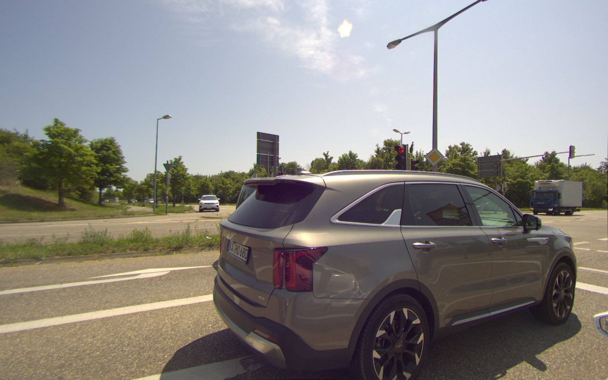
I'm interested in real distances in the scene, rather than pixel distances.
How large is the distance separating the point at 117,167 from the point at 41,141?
11509 mm

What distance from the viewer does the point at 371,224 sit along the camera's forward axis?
2388mm

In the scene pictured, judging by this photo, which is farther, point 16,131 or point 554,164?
point 554,164

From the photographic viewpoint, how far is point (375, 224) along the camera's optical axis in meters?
2.40

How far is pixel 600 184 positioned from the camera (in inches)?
2675

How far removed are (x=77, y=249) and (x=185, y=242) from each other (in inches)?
86.9

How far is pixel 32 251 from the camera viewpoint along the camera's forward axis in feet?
20.6

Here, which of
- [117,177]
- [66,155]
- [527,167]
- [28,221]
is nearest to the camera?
[28,221]

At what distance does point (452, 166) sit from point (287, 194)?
55.9m

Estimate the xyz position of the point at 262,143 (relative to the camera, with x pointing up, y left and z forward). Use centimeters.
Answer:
(407, 384, 2720)

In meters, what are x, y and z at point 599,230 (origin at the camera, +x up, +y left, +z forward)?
(-1.70, -13.78, 14.65)

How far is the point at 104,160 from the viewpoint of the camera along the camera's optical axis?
34.3 metres

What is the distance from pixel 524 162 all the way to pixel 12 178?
75.3 meters

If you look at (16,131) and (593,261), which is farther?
(16,131)

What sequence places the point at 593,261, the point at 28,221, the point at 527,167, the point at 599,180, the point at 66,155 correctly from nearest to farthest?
the point at 593,261
the point at 28,221
the point at 66,155
the point at 527,167
the point at 599,180

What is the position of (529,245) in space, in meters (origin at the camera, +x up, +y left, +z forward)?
(-0.55, -2.41, 3.36)

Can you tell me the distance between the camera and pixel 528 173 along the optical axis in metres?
54.7

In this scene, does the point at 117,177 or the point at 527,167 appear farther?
the point at 527,167

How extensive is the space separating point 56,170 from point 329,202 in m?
30.3

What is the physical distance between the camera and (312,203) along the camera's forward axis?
7.37 feet

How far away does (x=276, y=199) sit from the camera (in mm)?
2247

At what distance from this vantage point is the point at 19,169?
24250mm

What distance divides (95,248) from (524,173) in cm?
6528
